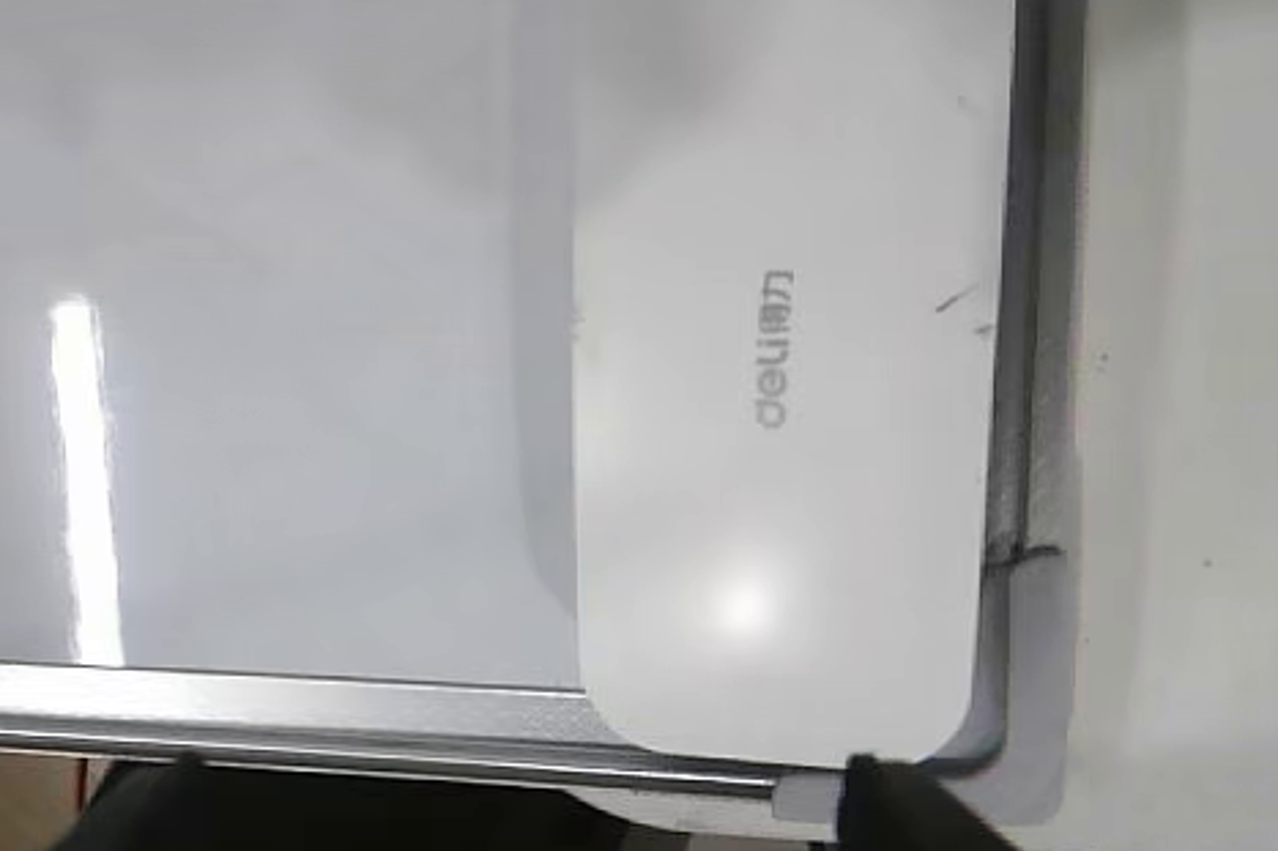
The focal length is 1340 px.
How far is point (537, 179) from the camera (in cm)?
23.2
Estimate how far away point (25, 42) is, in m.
0.250
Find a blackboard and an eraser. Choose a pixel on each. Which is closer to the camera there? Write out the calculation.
Blackboard: pixel (192, 321), depth ≈ 25.4 cm
Eraser: pixel (794, 458), depth ≈ 19.8 cm
Depths: 19.8 < 25.4
Closer: eraser
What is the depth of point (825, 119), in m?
0.189
